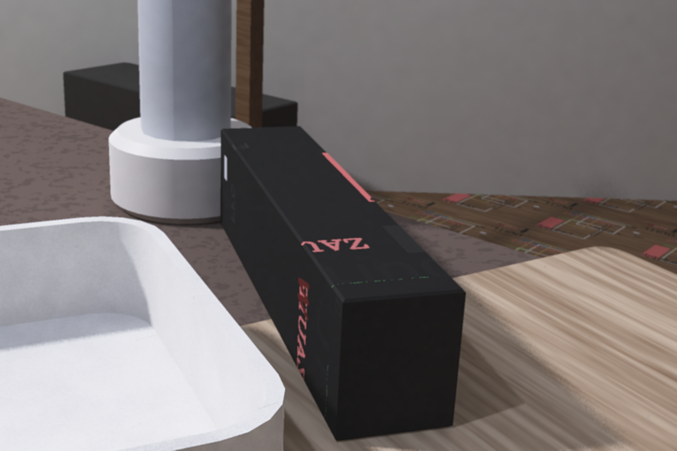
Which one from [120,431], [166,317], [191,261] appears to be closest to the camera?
[120,431]

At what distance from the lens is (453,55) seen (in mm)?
2850

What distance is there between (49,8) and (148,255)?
262.4 centimetres

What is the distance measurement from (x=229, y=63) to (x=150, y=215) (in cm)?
7.7

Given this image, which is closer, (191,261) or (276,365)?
(276,365)

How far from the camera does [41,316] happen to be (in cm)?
33.4

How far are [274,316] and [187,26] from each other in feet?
0.474

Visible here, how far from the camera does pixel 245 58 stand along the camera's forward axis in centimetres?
185.2

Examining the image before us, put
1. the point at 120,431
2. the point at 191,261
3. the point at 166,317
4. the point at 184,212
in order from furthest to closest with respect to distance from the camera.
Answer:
the point at 184,212
the point at 191,261
the point at 166,317
the point at 120,431

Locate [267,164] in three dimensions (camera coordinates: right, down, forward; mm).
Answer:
(-27, -23, 375)

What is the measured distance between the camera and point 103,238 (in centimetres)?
33.2

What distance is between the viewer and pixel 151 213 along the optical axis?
432 millimetres

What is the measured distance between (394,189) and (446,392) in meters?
2.712

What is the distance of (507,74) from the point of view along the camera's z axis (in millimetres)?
2875

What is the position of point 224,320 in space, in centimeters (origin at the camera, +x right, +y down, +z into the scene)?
(-3.1, 2.5, 26.4)

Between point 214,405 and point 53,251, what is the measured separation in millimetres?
89

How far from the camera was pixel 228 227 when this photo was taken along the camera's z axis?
0.419 m

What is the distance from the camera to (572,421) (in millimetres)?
294

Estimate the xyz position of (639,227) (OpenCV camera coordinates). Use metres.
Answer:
(0.854, 0.005, 2.786)

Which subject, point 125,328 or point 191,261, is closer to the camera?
point 125,328

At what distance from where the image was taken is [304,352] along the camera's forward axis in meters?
0.306

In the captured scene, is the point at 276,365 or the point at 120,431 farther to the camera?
the point at 276,365
